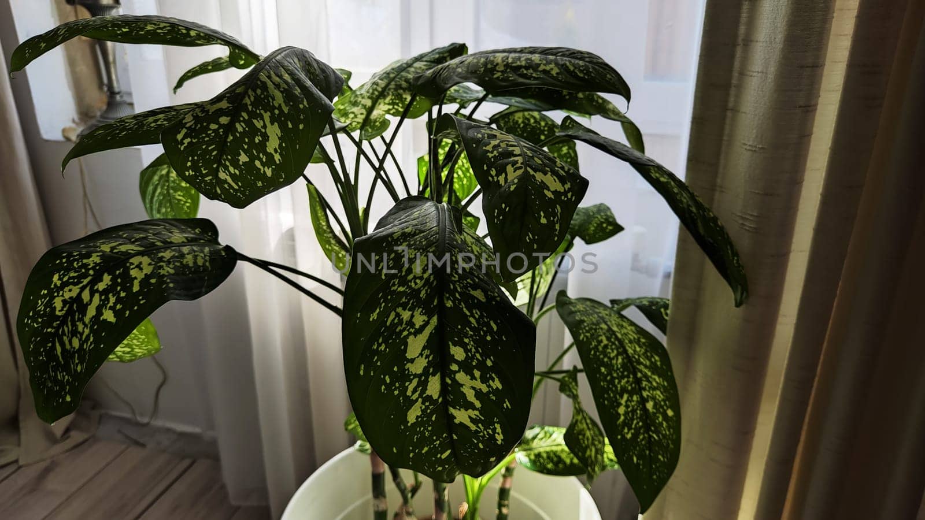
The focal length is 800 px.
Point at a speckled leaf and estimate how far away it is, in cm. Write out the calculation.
Position in the image: (434, 346)
Edge pixels: (400, 201), (467, 474)
Size in pixels = sqrt((467 - 400)**2 + (474 - 201)**2) = 281 px
Actual size ~ 22.0 cm
Depth = focal length * actual size / size in pixels = 800 * 22.0 / 281 = 62.6 cm
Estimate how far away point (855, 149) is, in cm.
93.0
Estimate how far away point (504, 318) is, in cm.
64.0
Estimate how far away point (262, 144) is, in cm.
64.3
